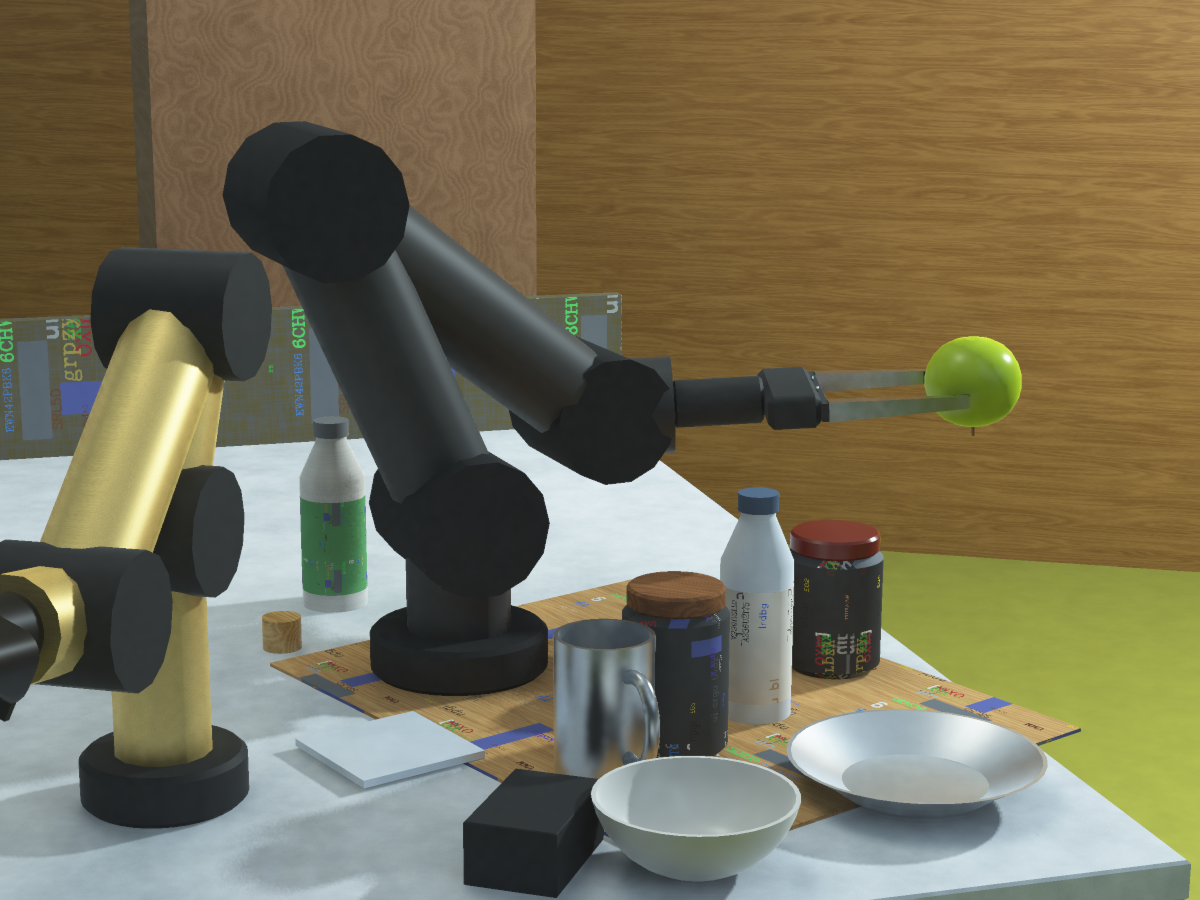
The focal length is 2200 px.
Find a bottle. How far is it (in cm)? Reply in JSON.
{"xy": [333, 522], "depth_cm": 185.9}
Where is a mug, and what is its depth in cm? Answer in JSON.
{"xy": [604, 696], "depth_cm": 146.1}
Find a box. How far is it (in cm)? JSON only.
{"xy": [531, 833], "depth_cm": 132.3}
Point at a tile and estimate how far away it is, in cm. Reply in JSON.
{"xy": [389, 749], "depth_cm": 154.4}
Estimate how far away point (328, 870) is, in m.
1.366
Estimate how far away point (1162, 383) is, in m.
4.192
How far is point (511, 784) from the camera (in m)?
1.394
